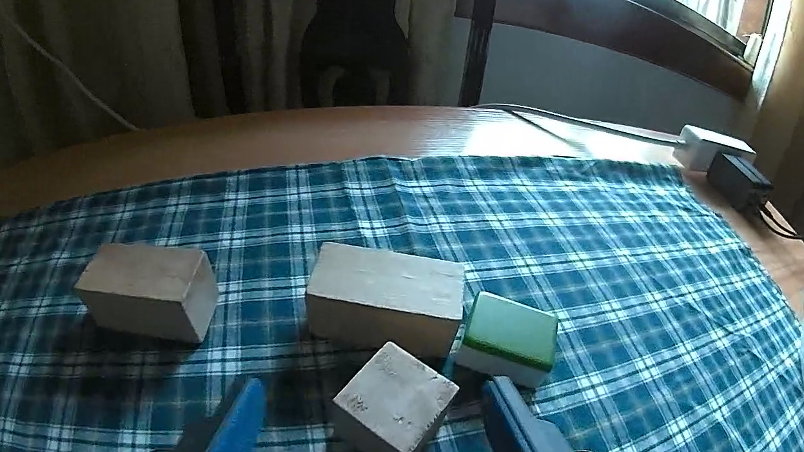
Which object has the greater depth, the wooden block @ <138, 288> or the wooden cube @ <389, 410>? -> The wooden block
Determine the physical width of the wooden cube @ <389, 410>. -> 0.031 m
